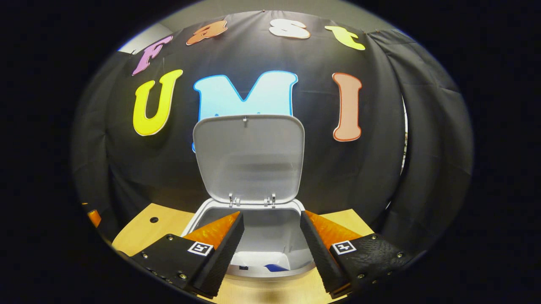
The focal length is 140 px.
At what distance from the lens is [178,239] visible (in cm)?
5.9

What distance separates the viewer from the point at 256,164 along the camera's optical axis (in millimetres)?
231

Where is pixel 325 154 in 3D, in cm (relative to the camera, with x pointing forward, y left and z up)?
(44.5, -19.1, 0.4)

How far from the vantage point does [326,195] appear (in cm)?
50.4

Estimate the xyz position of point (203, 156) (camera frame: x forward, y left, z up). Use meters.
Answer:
(0.221, 0.120, -0.001)

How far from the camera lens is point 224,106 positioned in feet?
1.20

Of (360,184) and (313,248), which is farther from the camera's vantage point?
(360,184)

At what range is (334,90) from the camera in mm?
377

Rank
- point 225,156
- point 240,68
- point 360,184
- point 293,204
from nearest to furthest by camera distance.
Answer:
point 225,156, point 293,204, point 240,68, point 360,184

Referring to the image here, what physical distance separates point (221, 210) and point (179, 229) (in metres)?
0.40

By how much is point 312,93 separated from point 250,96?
197mm

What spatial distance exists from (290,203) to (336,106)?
0.38 metres

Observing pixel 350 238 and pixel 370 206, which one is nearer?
pixel 350 238

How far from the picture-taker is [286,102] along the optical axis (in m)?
0.38

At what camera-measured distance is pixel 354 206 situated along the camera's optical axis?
0.54 m

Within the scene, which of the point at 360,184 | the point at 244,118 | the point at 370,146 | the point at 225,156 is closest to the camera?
the point at 244,118

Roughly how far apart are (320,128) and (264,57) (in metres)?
0.35

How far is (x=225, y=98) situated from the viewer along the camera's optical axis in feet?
1.18

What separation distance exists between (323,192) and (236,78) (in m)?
0.57

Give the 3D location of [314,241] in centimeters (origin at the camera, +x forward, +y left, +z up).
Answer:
(8.4, -3.5, -7.8)

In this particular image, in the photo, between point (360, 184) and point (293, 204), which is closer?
point (293, 204)

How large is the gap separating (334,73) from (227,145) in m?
0.47

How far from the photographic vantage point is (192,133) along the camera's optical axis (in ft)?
1.29
